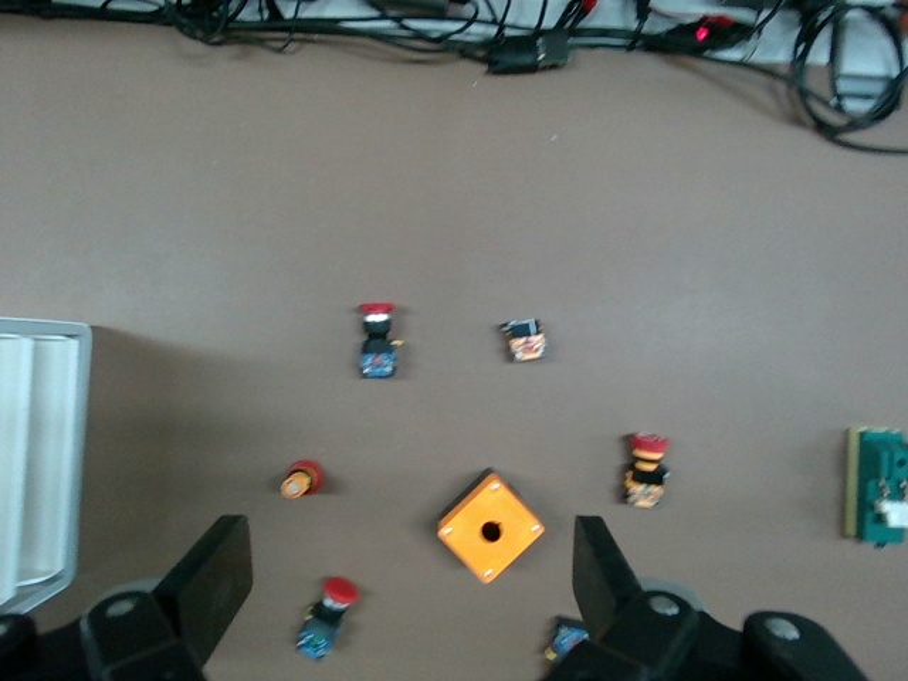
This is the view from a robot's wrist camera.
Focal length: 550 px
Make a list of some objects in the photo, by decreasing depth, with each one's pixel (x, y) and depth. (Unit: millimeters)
small toy figure: [644, 478]; 578 mm
small toy figure: [568, 633]; 577 mm
small toy figure: [525, 339]; 575 mm
small toy figure: [317, 637]; 573 mm
small toy figure: [378, 353]; 571 mm
small toy figure: [304, 477]; 567 mm
orange square block: [490, 525]; 547 mm
white plastic tray: [44, 365]; 543 mm

